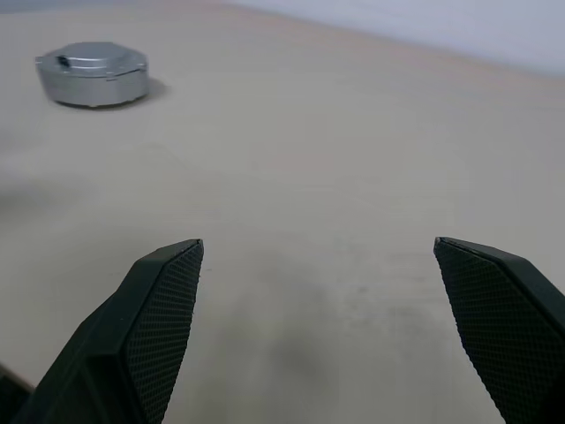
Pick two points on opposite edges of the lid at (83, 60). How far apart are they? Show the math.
Physical size ≈ 8.4 cm
Opposite edges: (36, 60), (146, 60)
Size in pixels = 146 - 36 = 110 px
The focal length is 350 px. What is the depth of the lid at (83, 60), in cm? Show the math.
Depth = focal length · physical size / size in pixels = 350 · 8.4 / 110 = 26.7 cm
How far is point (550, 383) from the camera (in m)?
0.062
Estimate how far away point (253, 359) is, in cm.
12.5
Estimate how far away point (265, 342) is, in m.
0.133
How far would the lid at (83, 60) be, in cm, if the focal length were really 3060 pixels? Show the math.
Depth = focal length · physical size / size in pixels = 3060 · 8.4 / 110 = 233.7 cm
